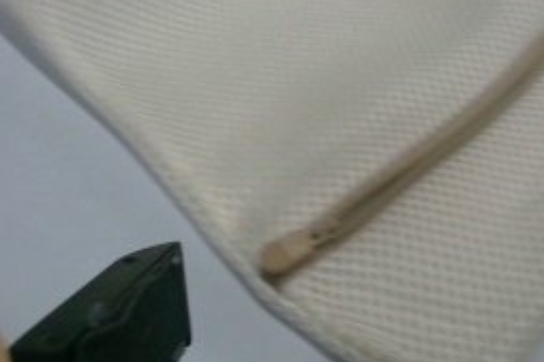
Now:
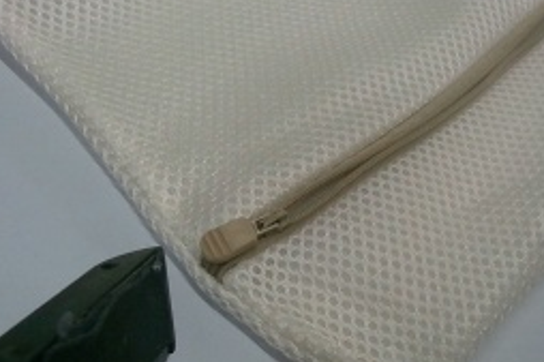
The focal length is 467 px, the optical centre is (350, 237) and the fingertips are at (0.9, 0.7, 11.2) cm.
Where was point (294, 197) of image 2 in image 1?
[346, 207]
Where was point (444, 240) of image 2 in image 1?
[494, 242]
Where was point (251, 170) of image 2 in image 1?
[302, 183]
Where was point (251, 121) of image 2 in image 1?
[297, 135]
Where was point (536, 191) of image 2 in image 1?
out of view
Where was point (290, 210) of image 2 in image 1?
[343, 220]
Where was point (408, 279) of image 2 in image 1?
[460, 281]
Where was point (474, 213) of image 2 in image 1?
[523, 212]
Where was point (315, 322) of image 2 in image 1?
[373, 327]
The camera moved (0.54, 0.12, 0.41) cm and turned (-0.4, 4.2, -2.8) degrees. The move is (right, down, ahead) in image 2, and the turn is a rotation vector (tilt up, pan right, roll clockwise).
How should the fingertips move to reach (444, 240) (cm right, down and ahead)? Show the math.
Match in image 1: (494, 242)
Lens distortion: small
Corrected for the turn = (494, 242) rotated by (0.4, -4.2, 2.8) degrees = (457, 245)
Shift in x = 457 - 444 = 13 px
Pixels from centre = 457 - 350 = 107 px
Depth = (focal length × move right - pixels from centre × move ahead) / shift = (467 × 0.54 - 107 × 0.41) / 13 = (252.18 - 43.87) / 13 = 208.31 / 13 = 16.0 cm
Right of the camera = (x - centre x) × depth / focal length = (444 - 350) × 16.0 / 467 = 3.2 cm
Down from the camera = (y - centre y) × depth / focal length = (240 - 237) × 16.0 / 467 = 0.1 cm
Offset = (right, down, depth) - fingertips = (3.2, 0.1, 16.0) - (0.9, 0.7, 11.2) = (2.3, -0.6, 4.8) cm
Between the fingers? no
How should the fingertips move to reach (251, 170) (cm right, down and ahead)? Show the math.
Match in image 1: (302, 183)
Lens distortion: small
Corrected for the turn = (302, 183) rotated by (0.4, -4.2, 2.8) degrees = (270, 176)
Shift in x = 270 - 251 = 19 px
Pixels from centre = 270 - 350 = -80 px
Depth = (focal length × move right - pixels from centre × move ahead) / shift = (467 × 0.54 - (-80) × 0.41) / 19 = (252.18 - (-32.8)) / 19 = 284.98 / 19 = 15.0 cm
Right of the camera = (x - centre x) × depth / focal length = (251 - 350) × 15.0 / 467 = -3.2 cm
Down from the camera = (y - centre y) × depth / focal length = (170 - 237) × 15.0 / 467 = -2.2 cm
Offset = (right, down, depth) - fingertips = (-3.2, -2.2, 15.0) - (0.9, 0.7, 11.2) = (-4.1, -2.9, 3.8) cm
Between the fingers? no
